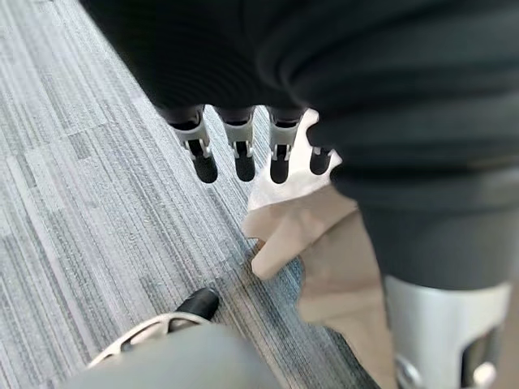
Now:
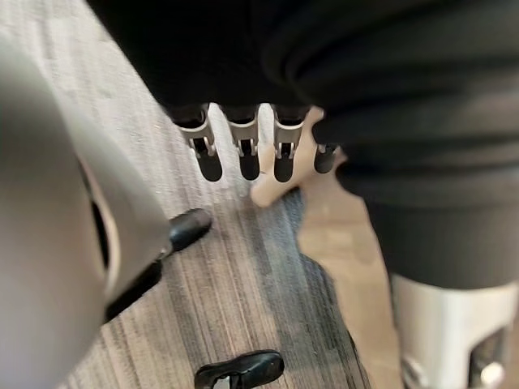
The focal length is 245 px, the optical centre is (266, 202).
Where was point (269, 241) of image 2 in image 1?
[279, 302]
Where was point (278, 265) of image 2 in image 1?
[295, 324]
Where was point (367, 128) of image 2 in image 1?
on the gripper
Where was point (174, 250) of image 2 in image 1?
hidden
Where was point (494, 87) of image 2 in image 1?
on the gripper
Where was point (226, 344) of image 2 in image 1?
out of view
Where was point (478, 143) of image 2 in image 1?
on the gripper
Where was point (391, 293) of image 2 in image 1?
on the gripper
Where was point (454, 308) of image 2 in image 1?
on the gripper
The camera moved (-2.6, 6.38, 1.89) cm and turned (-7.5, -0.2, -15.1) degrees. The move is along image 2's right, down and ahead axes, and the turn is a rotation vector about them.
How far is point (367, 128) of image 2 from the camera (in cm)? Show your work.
In image 1: it moves with the camera, so can't triangulate
Depth by eye ≈ 5.6 cm
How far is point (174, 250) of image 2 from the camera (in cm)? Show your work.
In image 1: hidden, so can't triangulate
Depth by eye ≈ 50.9 cm
